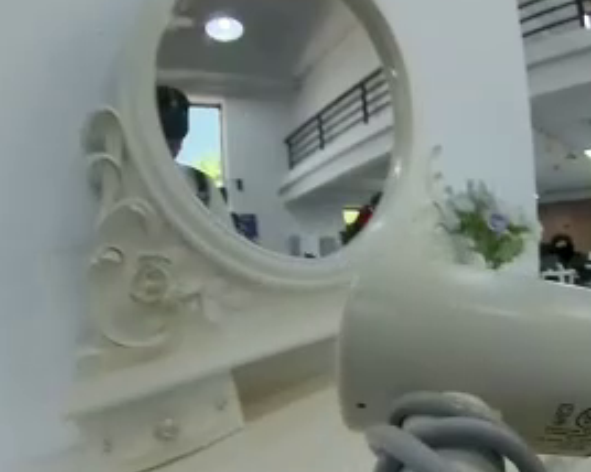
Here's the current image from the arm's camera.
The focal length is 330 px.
Q1. Is pixel (523, 93) in front of the hair dryer located at (501, 360), as seen from the camera?
A1. no

Q2. Length of the straight line joining the hair dryer located at (501, 360) and pixel (199, 228)?
A2. My estimate is 46.1 cm.

Q3. What's the spatial distance between pixel (523, 93) and pixel (303, 373)?
A3. ~119.7 cm

Q4. Between pixel (312, 292) and pixel (384, 371), how far is it?
A4. About 47.2 cm.

